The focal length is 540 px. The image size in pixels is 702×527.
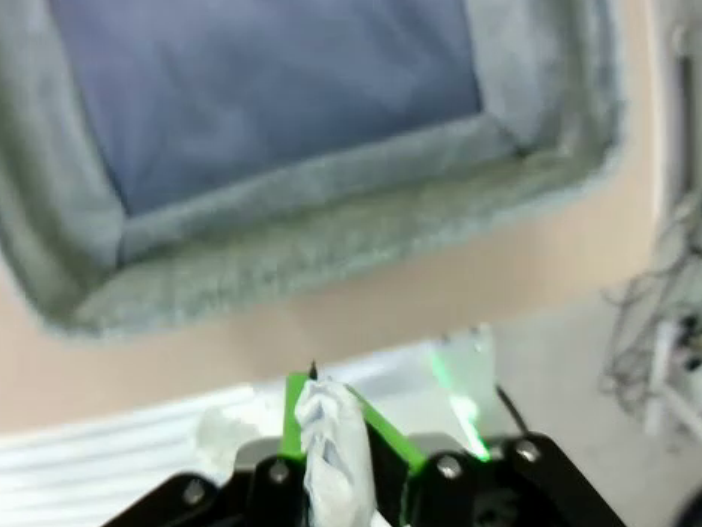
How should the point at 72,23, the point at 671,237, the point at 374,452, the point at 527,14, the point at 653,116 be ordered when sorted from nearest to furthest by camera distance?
the point at 374,452
the point at 72,23
the point at 527,14
the point at 653,116
the point at 671,237

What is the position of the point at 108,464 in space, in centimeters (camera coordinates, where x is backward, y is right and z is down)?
(-51.0, -25.1, 21.3)

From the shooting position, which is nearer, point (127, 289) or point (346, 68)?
point (127, 289)

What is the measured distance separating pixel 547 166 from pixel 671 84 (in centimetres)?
129.4

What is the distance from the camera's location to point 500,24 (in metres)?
0.271

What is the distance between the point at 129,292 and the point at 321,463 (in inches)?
6.43

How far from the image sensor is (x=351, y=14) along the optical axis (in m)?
0.260

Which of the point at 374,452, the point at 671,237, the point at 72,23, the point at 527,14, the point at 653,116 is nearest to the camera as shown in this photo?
the point at 374,452

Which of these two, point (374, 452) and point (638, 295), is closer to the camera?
point (374, 452)

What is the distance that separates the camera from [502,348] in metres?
1.478

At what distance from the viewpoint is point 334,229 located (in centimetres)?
25.1

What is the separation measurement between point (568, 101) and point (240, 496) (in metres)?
0.254

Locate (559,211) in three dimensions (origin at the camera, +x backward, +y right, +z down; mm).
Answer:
(-334, 134, -33)

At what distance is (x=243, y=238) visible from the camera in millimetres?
266

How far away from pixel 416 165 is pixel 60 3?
20.5cm

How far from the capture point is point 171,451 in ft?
1.710

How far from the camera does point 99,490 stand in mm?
520

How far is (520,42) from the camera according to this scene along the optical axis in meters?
0.273

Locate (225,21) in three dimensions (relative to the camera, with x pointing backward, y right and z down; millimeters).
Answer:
(-249, -60, -120)

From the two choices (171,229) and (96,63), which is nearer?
(96,63)

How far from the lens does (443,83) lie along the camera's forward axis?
282mm

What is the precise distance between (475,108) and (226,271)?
162mm

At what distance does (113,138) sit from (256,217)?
0.284 ft
